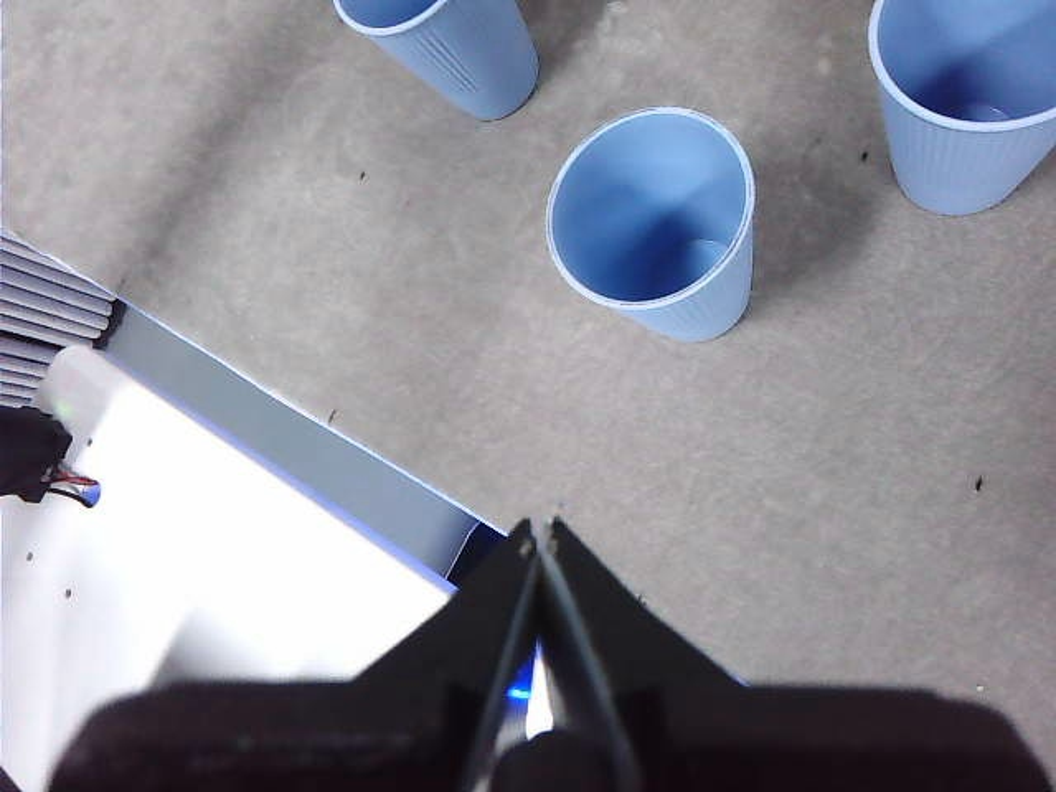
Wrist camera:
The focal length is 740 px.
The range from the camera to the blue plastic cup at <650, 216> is 349 mm.
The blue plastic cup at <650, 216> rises 128 mm from the floor.
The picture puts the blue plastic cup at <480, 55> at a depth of 394 mm.
